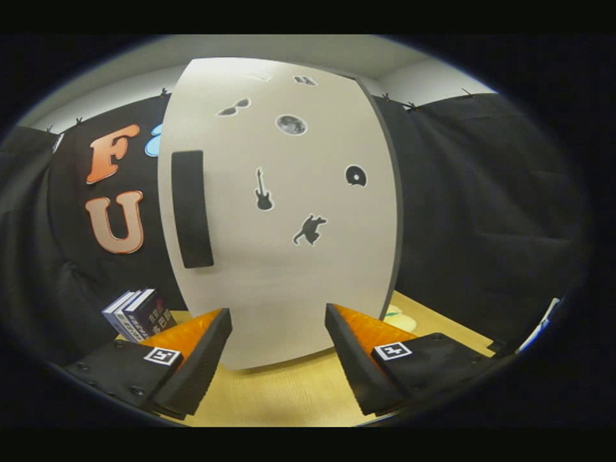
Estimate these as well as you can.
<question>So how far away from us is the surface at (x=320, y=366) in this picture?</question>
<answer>Approx. 41.3 cm</answer>
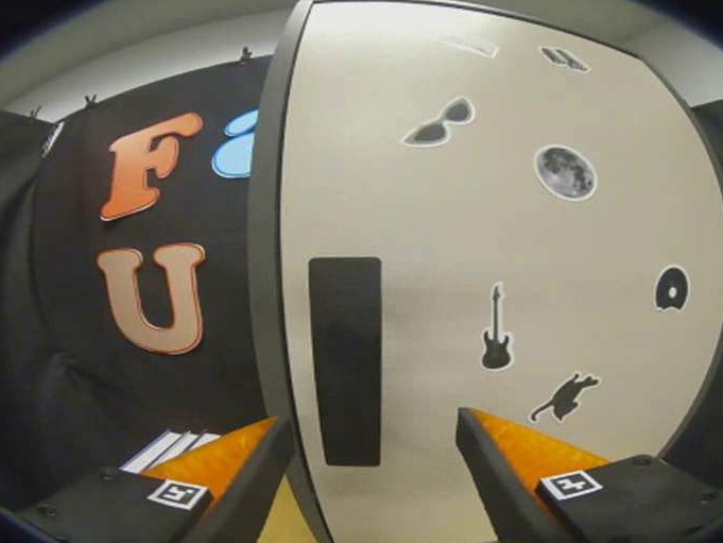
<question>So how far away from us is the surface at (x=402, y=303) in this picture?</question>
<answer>Approx. 18.3 cm</answer>
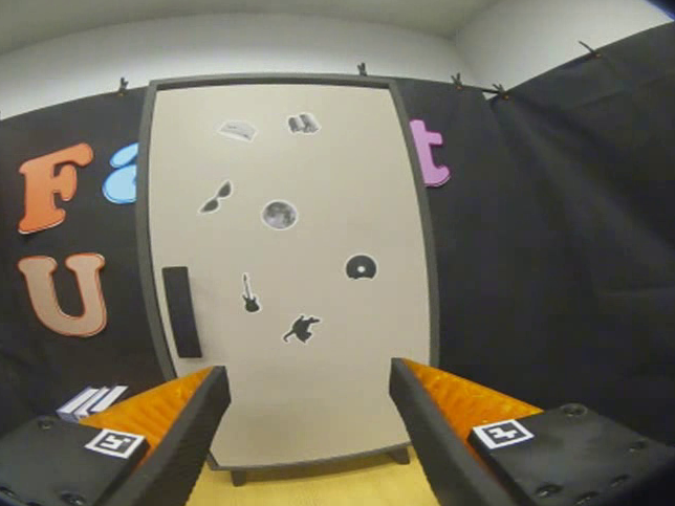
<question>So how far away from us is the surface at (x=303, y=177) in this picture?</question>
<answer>Approx. 42.9 cm</answer>
